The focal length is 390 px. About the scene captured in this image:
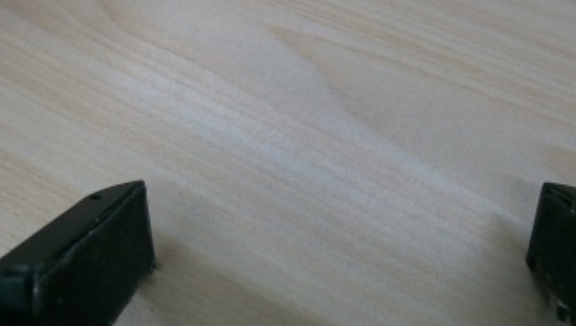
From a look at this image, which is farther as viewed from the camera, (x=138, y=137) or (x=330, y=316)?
(x=138, y=137)

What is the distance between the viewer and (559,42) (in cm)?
11.5

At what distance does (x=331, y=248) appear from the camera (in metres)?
0.094

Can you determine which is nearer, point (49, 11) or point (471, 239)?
point (471, 239)

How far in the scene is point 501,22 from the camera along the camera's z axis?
0.389ft

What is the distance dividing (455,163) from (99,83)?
104 mm

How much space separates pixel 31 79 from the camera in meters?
0.119

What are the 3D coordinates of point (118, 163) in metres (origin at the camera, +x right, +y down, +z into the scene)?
(-0.045, 0.000, 0.107)

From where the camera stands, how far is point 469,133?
4.12 inches

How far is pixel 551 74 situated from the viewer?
11.0 cm

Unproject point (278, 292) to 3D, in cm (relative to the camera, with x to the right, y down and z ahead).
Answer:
(-0.2, 3.1, 9.1)

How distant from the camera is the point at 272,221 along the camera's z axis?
0.098m

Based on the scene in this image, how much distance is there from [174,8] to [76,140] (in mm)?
52

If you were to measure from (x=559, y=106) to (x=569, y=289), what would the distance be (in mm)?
59

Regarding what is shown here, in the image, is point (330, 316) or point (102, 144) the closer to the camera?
point (330, 316)

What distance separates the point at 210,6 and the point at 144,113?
4.2 centimetres

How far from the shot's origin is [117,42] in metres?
0.123

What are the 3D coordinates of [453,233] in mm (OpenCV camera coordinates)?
(41, 18, 94)

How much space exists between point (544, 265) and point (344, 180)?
48mm

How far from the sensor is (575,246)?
0.226ft
